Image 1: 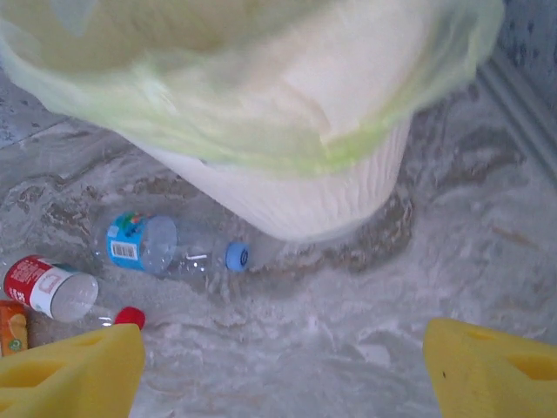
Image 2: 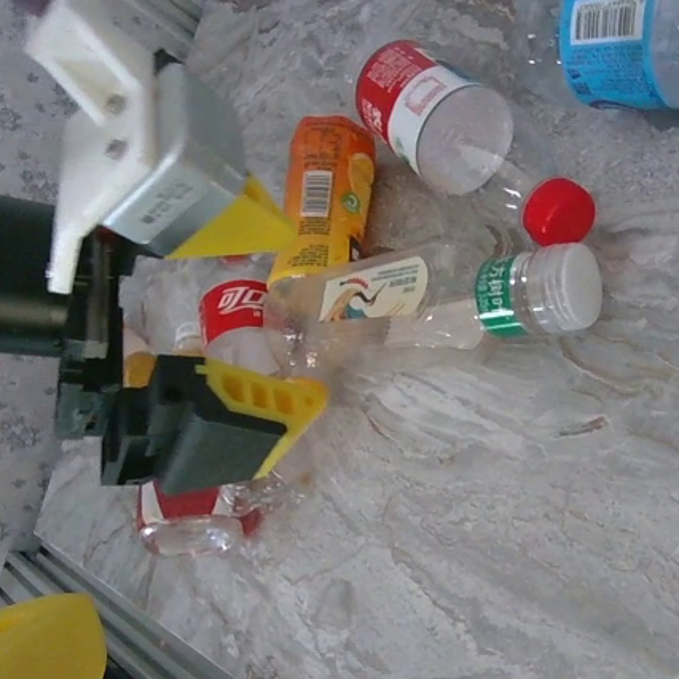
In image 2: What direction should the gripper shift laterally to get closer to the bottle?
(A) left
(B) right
(B)
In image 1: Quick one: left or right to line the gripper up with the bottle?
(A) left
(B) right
(A)
